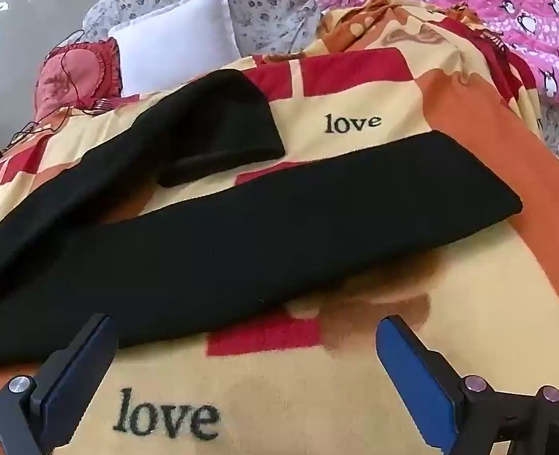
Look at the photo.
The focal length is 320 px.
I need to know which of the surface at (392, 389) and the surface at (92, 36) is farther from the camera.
surface at (92, 36)
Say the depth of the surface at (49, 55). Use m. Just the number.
0.807
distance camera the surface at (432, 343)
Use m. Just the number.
0.127
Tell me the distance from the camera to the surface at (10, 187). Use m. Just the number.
0.334
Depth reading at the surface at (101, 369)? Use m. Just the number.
0.088
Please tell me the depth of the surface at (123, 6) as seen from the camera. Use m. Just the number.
0.810
